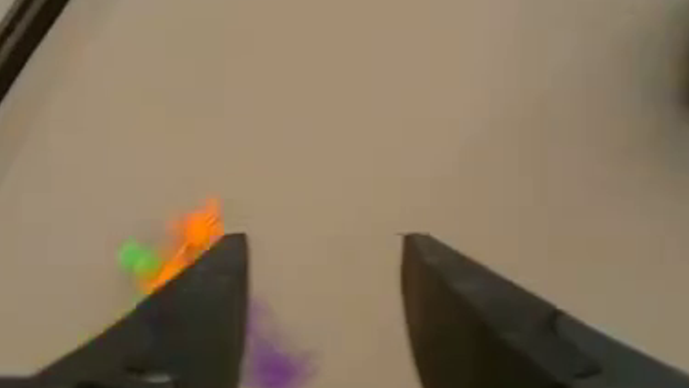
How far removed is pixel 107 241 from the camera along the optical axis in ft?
0.917

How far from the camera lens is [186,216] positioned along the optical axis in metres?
0.277

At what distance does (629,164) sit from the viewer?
256 millimetres

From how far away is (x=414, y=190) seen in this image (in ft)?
0.872

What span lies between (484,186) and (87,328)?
192 mm

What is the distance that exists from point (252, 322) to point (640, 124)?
181 millimetres

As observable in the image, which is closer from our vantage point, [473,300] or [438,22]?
[473,300]

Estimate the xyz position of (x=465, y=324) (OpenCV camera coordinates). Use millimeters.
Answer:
(15, 17, 81)

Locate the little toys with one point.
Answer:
[190, 243]

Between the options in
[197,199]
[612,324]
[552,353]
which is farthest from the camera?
[197,199]

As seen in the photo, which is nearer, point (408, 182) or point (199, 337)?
point (199, 337)

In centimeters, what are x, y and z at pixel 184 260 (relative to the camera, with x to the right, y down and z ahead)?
(-7.5, 3.1, 27.2)

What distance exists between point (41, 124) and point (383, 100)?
18.2cm

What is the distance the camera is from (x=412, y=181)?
0.876 ft

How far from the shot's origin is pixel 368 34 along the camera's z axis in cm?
28.7

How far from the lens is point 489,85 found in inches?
10.74

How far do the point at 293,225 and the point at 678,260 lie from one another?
15.1 cm

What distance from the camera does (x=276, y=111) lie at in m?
0.284
